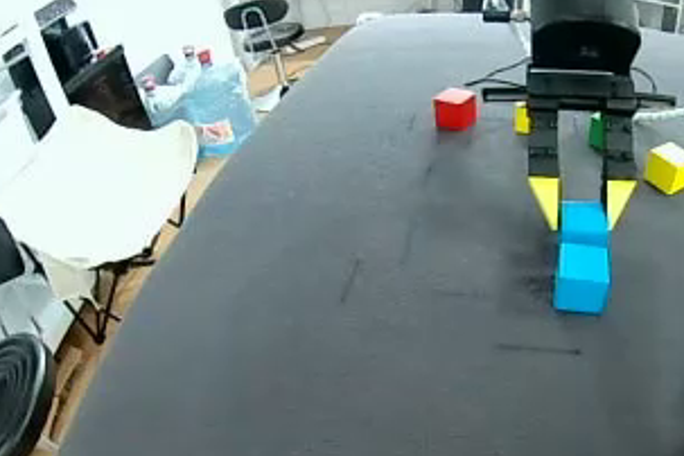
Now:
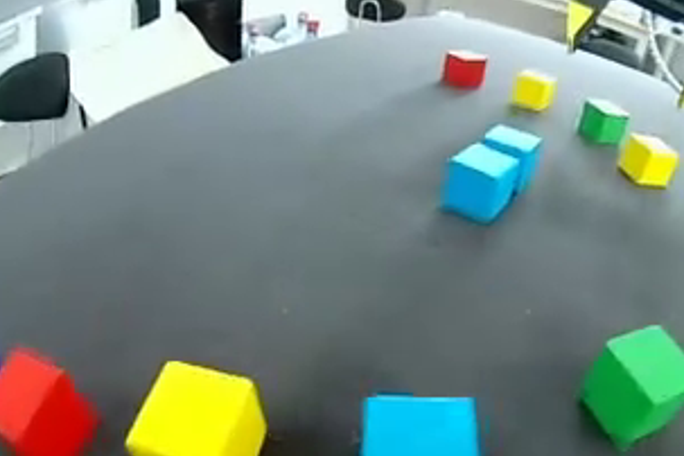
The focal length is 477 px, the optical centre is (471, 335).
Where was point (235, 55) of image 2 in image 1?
[142, 119]
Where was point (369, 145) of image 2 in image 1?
[446, 256]
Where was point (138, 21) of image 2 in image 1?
[37, 132]
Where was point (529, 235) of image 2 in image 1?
[632, 308]
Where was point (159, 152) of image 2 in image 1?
[242, 343]
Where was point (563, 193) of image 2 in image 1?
[626, 241]
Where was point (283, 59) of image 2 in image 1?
[264, 156]
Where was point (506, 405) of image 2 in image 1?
out of view
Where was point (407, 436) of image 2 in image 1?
out of view
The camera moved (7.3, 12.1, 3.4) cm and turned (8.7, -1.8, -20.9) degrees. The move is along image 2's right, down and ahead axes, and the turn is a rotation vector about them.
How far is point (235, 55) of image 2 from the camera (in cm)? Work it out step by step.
In image 1: (142, 119)
Lens distortion: too large to triangulate
Depth by eye ≈ 146.7 cm
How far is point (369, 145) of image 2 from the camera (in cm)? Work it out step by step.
In image 1: (446, 256)
Lens distortion: too large to triangulate
Depth by eye ≈ 29.7 cm
